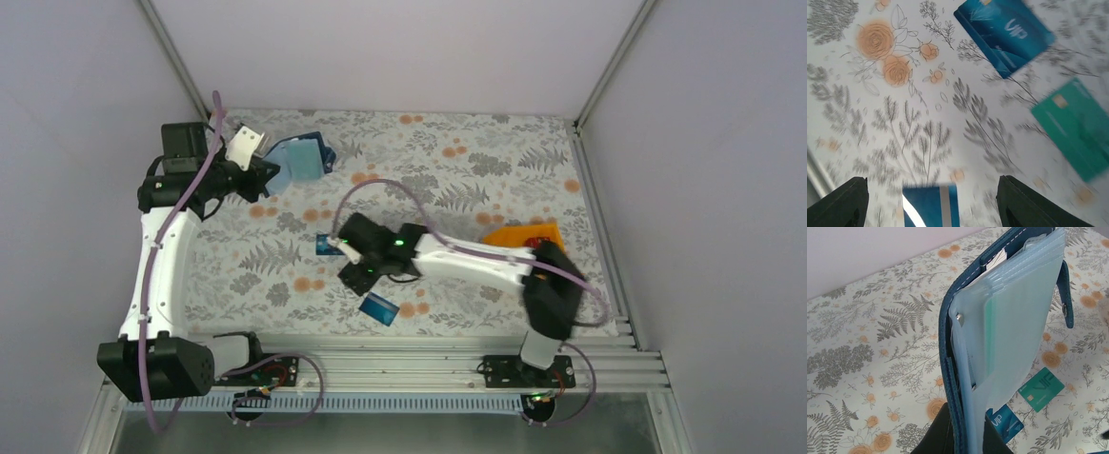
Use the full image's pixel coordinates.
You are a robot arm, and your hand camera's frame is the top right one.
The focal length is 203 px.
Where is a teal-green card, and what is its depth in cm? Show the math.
Location: (1081, 128)
Edges: (1058, 147), (1104, 112)
Size in pixels = sqrt((1104 - 1058)^2 + (147 - 112)^2) = 58 px
True size: about 5.3 cm
Depth = focal length * true size / size in pixels = 203 * 5.3 / 58 = 18.5 cm
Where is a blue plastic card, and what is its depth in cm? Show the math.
Location: (930, 205)
Edges: (903, 207), (958, 205)
Size in pixels = sqrt((958 - 903)^2 + (207 - 205)^2) = 55 px
True size: about 5.4 cm
Depth = focal length * true size / size in pixels = 203 * 5.4 / 55 = 19.9 cm
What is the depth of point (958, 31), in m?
0.201
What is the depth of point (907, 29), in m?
0.207
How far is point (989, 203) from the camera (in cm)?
19.1
